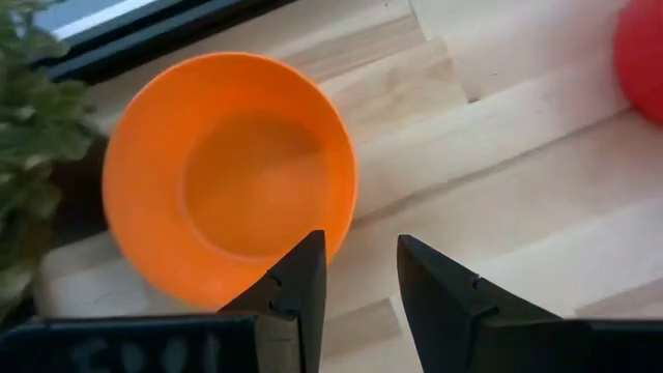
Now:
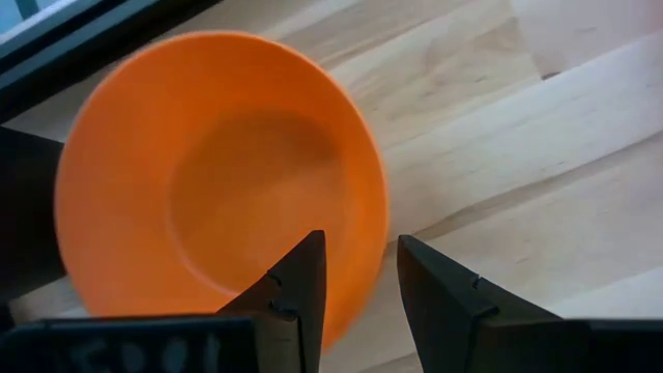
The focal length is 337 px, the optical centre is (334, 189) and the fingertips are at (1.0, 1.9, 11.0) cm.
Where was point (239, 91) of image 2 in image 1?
[245, 96]
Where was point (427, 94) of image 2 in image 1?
[387, 108]
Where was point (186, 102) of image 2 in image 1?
[202, 102]
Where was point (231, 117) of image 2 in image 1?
[235, 116]
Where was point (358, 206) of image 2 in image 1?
[334, 189]
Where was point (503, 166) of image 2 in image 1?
[439, 163]
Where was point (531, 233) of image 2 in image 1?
[459, 212]
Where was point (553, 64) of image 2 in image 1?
[476, 93]
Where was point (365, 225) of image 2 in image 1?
[338, 201]
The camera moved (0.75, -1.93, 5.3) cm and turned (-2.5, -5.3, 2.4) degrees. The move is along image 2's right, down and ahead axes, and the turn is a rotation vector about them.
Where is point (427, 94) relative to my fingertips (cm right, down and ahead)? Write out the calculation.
Same point in image 1: (387, 108)
Lens distortion: small
Corrected for the turn = (387, 108) rotated by (2.5, 5.3, -2.4) degrees = (416, 88)
Disparity in x = 416 - 427 = -11 px
Pixels from centre = 416 - 334 = 82 px
Depth = (focal length * move right - pixels from centre * move ahead) / disparity = (337 * 0.75 - 82 * 5.3) / (-11) = (252.75 - 434.6) / (-11) = -181.85 / (-11) = 16.5 cm
Right of the camera = (x - centre x) * depth / focal length = (427 - 334) * 16.5 / 337 = 4.6 cm
Down from the camera = (y - centre y) * depth / focal length = (94 - 189) * 16.5 / 337 = -4.7 cm
From the fingertips = (right, down, depth) - fingertips = (4.6, -4.7, 16.5) - (1.0, 1.9, 11.0) = (3.6, -6.6, 5.5) cm
Between the fingers? no
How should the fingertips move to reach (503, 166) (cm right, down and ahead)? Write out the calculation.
Same point in image 1: (439, 163)
Lens distortion: small
Corrected for the turn = (439, 163) rotated by (2.5, 5.3, -2.4) degrees = (473, 142)
Disparity in x = 473 - 503 = -30 px
Pixels from centre = 473 - 334 = 139 px
Depth = (focal length * move right - pixels from centre * move ahead) / disparity = (337 * 0.75 - 139 * 5.3) / (-30) = (252.75 - 736.7) / (-30) = -483.95 / (-30) = 16.1 cm
Right of the camera = (x - centre x) * depth / focal length = (503 - 334) * 16.1 / 337 = 8.1 cm
Down from the camera = (y - centre y) * depth / focal length = (166 - 189) * 16.1 / 337 = -1.1 cm
From the fingertips = (right, down, depth) - fingertips = (8.1, -1.1, 16.1) - (1.0, 1.9, 11.0) = (7.1, -3.0, 5.1) cm
Between the fingers? no
